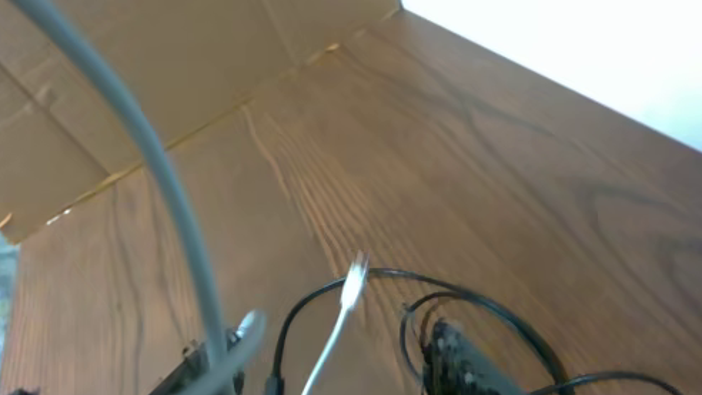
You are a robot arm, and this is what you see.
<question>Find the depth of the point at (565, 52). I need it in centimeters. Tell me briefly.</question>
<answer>Roughly 54.5 cm.</answer>
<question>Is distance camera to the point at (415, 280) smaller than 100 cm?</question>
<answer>yep</answer>
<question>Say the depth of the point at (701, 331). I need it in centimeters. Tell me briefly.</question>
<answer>It's roughly 35.1 cm from the lens.</answer>
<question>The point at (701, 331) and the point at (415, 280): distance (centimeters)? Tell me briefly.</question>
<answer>Around 22.1 cm, point to point.</answer>
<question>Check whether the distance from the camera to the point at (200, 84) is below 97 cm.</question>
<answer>yep</answer>
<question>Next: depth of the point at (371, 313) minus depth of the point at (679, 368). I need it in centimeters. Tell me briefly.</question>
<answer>The gap is 11.2 cm.</answer>
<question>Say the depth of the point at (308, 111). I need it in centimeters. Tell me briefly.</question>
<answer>Roughly 72.8 cm from the viewpoint.</answer>
